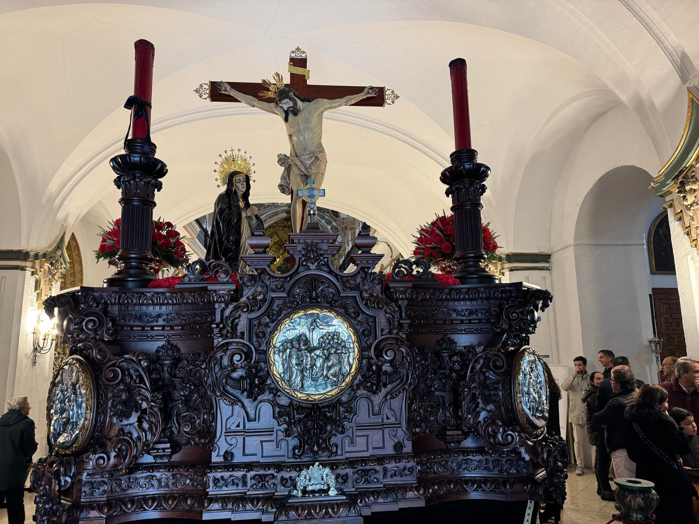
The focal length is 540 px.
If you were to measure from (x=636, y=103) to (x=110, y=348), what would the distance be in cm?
522

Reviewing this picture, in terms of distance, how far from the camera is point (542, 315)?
779 cm

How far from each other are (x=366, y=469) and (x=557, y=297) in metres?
6.49

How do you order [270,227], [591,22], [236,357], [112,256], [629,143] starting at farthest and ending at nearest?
[270,227]
[629,143]
[591,22]
[112,256]
[236,357]

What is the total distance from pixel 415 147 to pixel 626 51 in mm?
3618

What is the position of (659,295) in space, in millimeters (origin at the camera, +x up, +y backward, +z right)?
(-604, -9758, 5644)

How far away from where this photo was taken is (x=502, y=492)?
2043 mm

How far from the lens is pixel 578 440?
6953 mm

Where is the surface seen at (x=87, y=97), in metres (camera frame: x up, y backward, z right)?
(2.09, -6.83, -3.34)

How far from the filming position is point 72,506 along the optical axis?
1.84 metres

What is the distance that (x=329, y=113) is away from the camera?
319 inches

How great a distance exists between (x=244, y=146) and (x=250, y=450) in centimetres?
817

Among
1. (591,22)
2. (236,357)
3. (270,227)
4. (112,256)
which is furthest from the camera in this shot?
(270,227)

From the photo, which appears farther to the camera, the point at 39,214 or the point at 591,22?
the point at 39,214

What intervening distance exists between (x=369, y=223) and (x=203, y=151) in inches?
163

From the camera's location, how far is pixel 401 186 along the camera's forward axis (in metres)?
10.9

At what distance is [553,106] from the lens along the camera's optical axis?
6.84 m

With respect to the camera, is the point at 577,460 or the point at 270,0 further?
the point at 577,460

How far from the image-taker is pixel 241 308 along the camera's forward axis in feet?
6.61

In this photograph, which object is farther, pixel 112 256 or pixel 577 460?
pixel 577 460

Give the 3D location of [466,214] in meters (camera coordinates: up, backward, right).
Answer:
(0.22, -2.47, 0.54)

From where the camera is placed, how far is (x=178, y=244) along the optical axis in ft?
10.0

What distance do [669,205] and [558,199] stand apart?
112 inches
